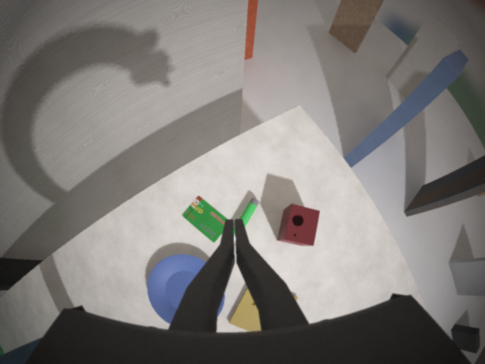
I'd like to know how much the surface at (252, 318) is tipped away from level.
0°
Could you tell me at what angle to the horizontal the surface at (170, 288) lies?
0°
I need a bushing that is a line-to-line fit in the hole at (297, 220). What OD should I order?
2.1 cm
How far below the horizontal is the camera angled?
72°
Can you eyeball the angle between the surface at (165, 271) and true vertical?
64°
